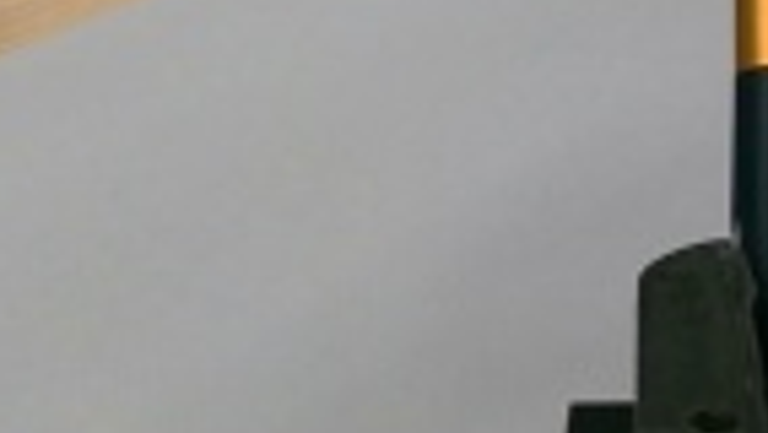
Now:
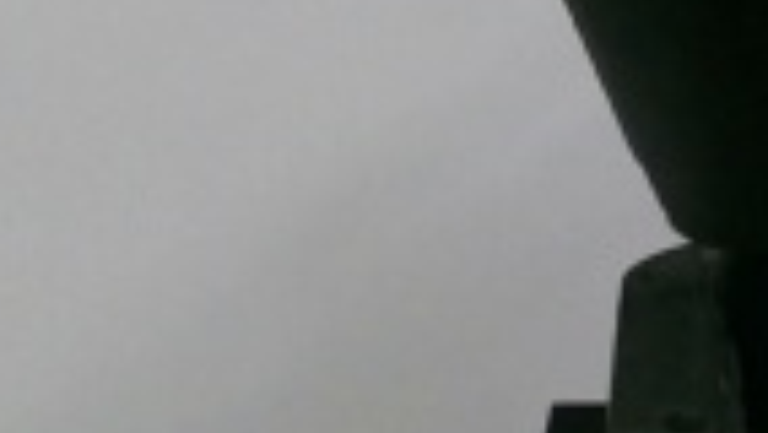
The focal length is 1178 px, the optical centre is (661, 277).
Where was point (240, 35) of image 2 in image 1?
[432, 70]
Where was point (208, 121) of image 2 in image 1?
[405, 142]
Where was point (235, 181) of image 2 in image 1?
[430, 192]
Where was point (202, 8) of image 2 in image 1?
[399, 47]
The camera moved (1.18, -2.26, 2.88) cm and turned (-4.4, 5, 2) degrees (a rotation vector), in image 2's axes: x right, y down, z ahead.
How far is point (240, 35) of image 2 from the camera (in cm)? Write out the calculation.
Match in image 1: (432, 70)
Lens distortion: small
Corrected for the turn = (432, 70) rotated by (4.4, -5, -2) degrees = (309, -20)
Parallax in x = 309 - 240 = 69 px
Pixels from centre = 309 - 661 = -352 px
Depth = (focal length * move right - pixels from centre * move ahead) / parallax = (1178 * 1.18 - (-352) * 2.88) / 69 = (1390.04 - (-1013.76)) / 69 = 2403.8 / 69 = 34.8 cm
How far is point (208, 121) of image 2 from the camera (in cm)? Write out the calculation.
Match in image 1: (405, 142)
Lens distortion: small
Corrected for the turn = (405, 142) rotated by (4.4, -5, -2) degrees = (285, 56)
Parallax in x = 285 - 208 = 77 px
Pixels from centre = 285 - 661 = -376 px
Depth = (focal length * move right - pixels from centre * move ahead) / parallax = (1178 * 1.18 - (-376) * 2.88) / 77 = (1390.04 - (-1082.88)) / 77 = 2472.92 / 77 = 32.1 cm
